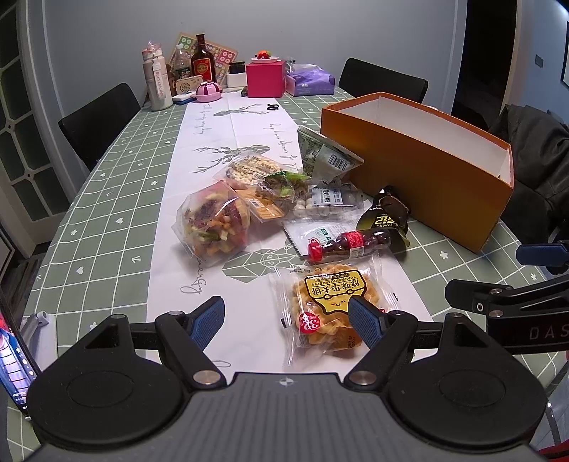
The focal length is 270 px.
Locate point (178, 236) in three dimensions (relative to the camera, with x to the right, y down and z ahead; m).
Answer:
(-0.140, -0.002, 0.329)

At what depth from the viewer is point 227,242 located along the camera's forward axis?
0.967ft

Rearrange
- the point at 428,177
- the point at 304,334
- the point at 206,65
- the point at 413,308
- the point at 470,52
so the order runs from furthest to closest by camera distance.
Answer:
the point at 470,52 > the point at 206,65 > the point at 428,177 > the point at 413,308 > the point at 304,334

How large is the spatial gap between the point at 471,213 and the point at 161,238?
41.2 cm

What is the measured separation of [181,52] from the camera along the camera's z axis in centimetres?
81.9

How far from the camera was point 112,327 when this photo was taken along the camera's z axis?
3.08 inches

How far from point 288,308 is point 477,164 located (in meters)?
0.448

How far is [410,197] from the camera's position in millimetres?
340

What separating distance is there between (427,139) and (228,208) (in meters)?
0.423

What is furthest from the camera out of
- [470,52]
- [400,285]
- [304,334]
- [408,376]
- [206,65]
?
[470,52]

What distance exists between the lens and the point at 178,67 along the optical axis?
853 millimetres

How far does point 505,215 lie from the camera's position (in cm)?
57.4

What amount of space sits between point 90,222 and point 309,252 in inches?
14.35

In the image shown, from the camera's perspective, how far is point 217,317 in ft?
0.426

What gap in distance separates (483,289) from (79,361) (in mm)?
179

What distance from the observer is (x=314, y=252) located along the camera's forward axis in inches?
11.27

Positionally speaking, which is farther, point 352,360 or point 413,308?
point 413,308

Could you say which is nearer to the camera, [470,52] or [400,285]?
[400,285]

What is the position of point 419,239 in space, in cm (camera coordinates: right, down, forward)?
(18.0, 0.2, 32.6)

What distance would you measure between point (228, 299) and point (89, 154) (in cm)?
67.1

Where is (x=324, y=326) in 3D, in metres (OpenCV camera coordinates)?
(0.033, 0.075, 0.215)

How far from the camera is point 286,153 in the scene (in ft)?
1.614

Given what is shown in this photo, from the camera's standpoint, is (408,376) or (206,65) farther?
(206,65)
